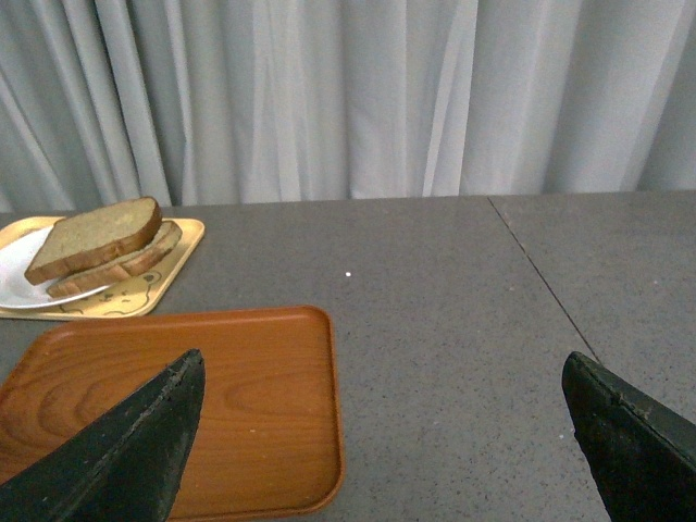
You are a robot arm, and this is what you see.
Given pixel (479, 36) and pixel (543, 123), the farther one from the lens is pixel (543, 123).
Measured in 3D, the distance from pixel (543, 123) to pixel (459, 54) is 20.0 cm.
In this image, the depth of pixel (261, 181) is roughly 70.1 cm.
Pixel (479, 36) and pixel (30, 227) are 71.6 cm apart.
